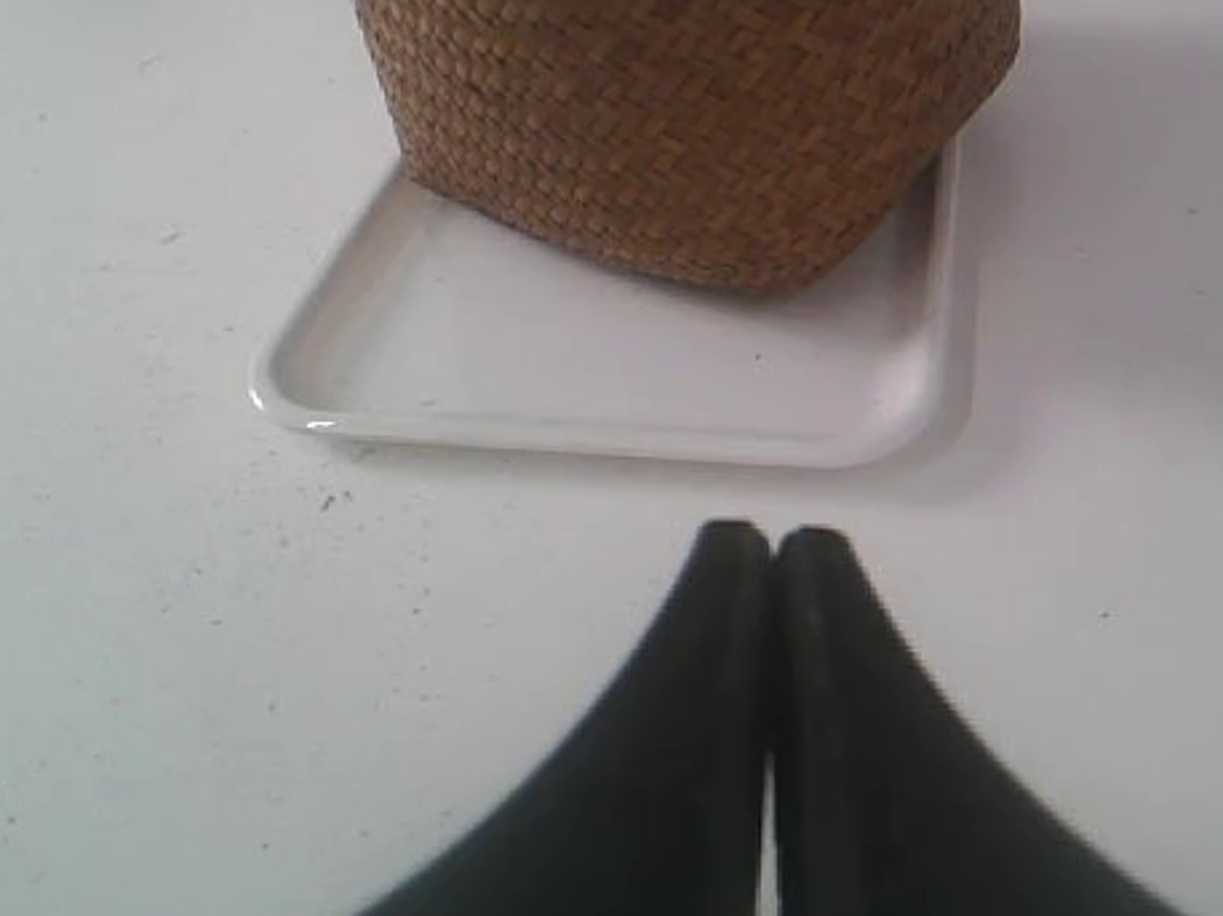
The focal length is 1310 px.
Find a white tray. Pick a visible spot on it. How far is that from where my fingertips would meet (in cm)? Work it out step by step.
Where the fingertips would meet: at (768, 624), depth ≈ 12.0 cm
White tray: at (447, 329), depth ≈ 39.9 cm
Ahead = object depth − fingertip depth = 39.9 − 12.0 = 27.9 cm
Right of the fingertips ≈ -9.8 cm
Down from the fingertips ≈ -1.5 cm
Straight-line distance = √(ahead² + right² + down²) = √(27.9² + (-9.8)² + (-1.5)²) = 29.6 cm
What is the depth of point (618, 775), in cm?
7.6
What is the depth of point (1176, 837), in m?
0.260
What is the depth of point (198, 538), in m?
0.339
